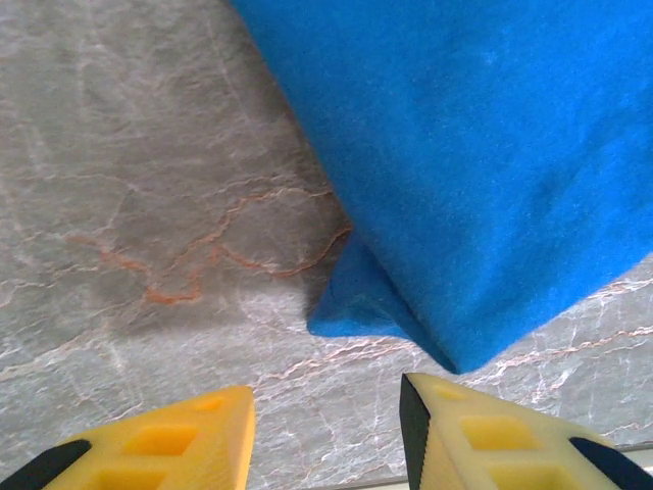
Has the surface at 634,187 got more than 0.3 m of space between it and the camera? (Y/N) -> N
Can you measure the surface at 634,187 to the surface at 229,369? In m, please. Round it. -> 0.13
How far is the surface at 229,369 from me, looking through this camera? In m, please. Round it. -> 0.12
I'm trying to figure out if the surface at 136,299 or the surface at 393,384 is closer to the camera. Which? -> surface at 136,299
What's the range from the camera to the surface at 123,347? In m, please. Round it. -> 0.11
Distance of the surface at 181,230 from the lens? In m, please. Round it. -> 0.10
